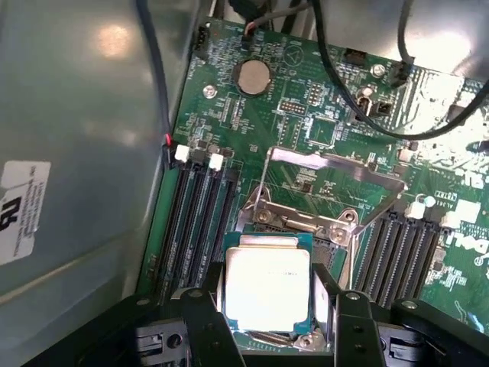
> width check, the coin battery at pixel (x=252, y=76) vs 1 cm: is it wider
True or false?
true
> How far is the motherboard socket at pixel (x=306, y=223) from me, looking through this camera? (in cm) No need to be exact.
18 cm
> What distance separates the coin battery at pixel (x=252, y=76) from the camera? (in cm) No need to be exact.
18 cm
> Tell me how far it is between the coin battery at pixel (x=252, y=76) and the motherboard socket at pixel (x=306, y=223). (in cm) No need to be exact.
9 cm
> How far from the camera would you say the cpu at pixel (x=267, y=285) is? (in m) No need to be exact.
0.14 m
